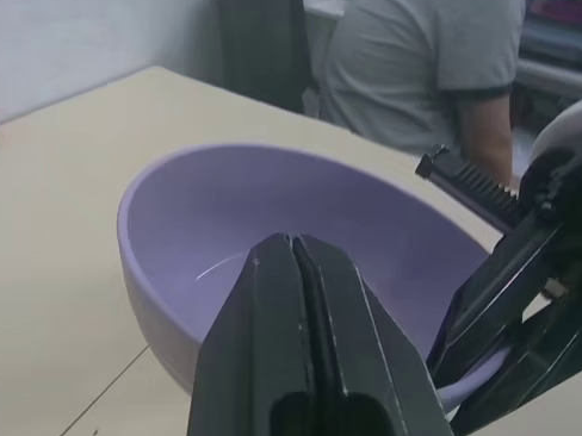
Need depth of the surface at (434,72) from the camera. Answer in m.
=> I'd say 0.870 m.
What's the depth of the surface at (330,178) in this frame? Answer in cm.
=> About 22.9 cm from the camera.
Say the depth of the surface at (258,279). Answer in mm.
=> It's 72 mm away.
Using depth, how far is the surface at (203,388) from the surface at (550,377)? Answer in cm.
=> Straight line: 10.2 cm.
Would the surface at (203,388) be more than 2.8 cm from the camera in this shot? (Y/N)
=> Y.
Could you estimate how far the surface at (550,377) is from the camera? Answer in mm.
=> 125 mm from the camera.
